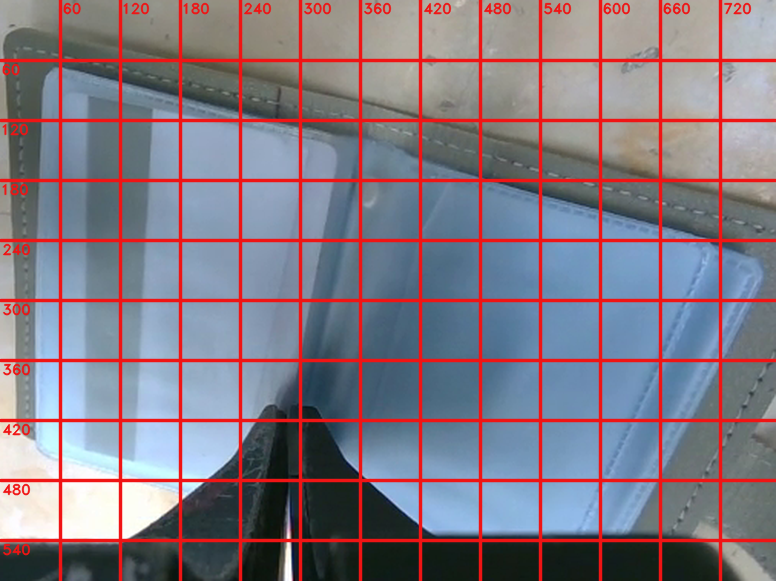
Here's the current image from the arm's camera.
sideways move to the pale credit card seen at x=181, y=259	24 millimeters left.
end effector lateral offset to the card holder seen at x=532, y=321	46 millimeters right.
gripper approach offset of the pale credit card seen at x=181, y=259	22 millimeters.
